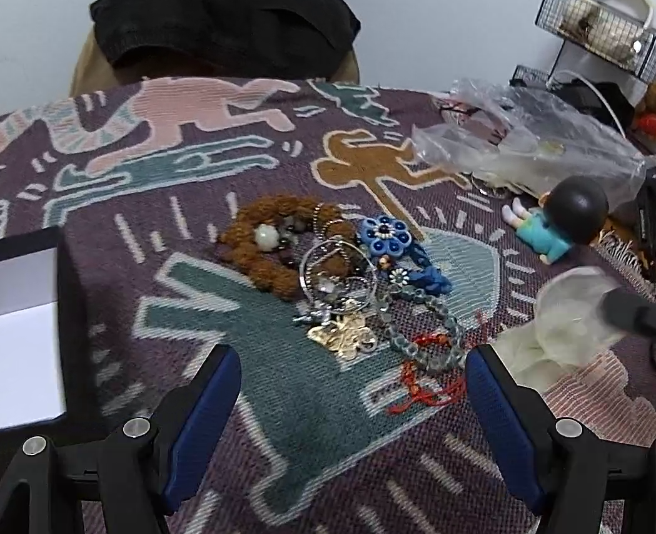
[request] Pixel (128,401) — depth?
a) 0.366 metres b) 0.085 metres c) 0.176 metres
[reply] c
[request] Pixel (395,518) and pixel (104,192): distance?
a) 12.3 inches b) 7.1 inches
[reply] a
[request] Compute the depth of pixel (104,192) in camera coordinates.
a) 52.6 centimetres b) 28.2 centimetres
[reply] b
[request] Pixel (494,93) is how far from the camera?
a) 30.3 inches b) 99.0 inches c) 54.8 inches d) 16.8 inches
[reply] d
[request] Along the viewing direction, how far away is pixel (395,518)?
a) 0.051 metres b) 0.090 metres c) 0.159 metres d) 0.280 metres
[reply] c
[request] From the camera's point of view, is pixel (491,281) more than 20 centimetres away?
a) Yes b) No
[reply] a
